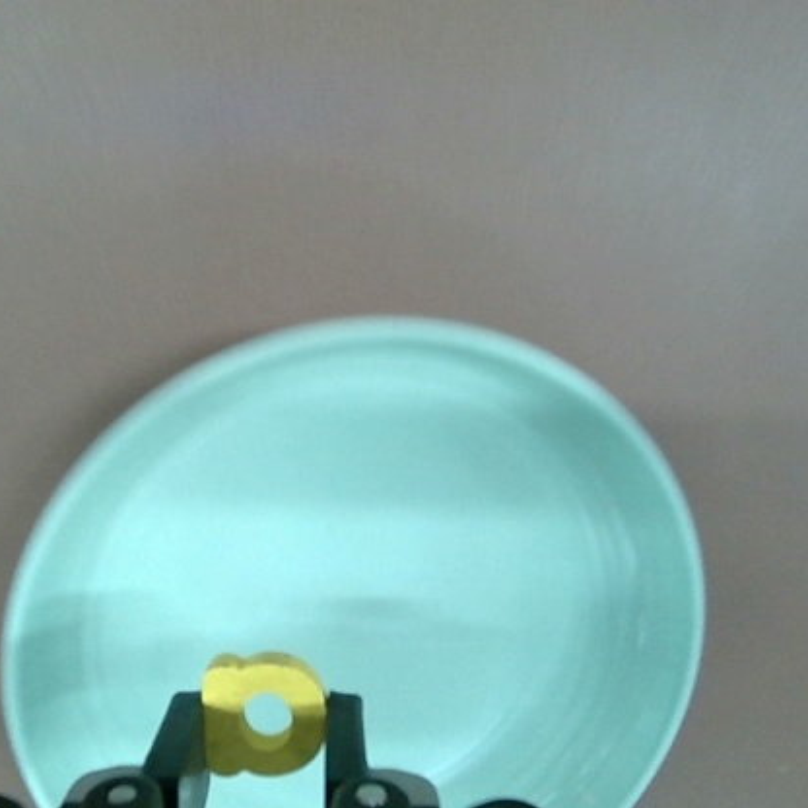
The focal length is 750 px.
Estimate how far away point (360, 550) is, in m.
0.223
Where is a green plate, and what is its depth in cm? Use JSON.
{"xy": [403, 504], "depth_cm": 22.0}
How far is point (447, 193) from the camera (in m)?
0.204
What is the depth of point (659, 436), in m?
0.232
